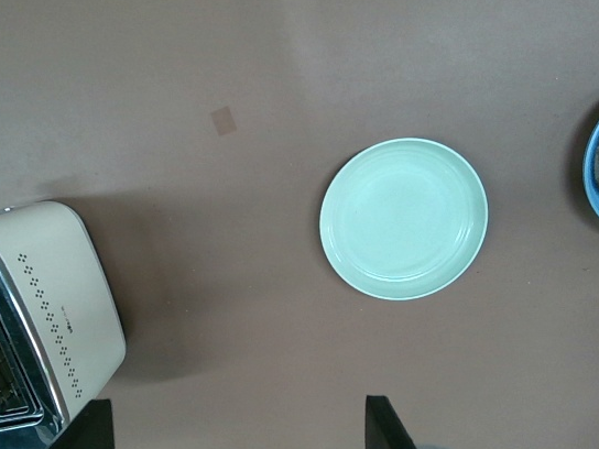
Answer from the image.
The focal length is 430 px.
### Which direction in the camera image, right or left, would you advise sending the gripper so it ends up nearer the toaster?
left

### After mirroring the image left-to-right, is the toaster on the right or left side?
right

